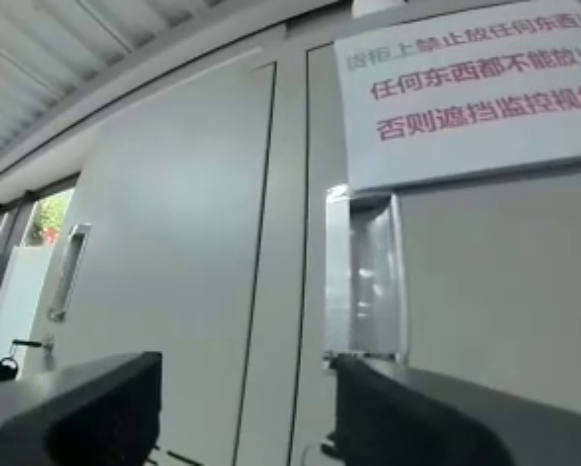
handle pixel - [374, 279]
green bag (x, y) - can't see any green bag
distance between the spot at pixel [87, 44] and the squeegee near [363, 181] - no squeegee in this image
Euclidean distance the spot at pixel [315, 139] to the spot at pixel [161, 312] - 16.8 centimeters
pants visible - 0
viewer distance to the spot at pixel [362, 60] - 21.7 centimeters
